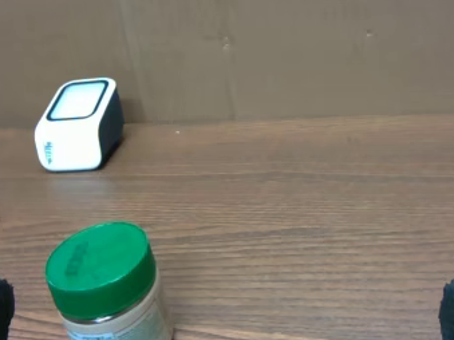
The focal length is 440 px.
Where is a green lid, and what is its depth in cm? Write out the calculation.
Location: (99, 267)
Endpoints: (49, 289), (151, 253)
Apparent span = √((151 - 49)² + (289 - 253)²) = 108 px
Real span ≈ 6.2 cm
Distance from the camera = focal length · real span / apparent span = 440 · 6.2 / 108 = 25.3 cm
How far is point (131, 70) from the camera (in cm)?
66.9
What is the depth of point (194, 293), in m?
0.349
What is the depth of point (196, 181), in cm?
51.0
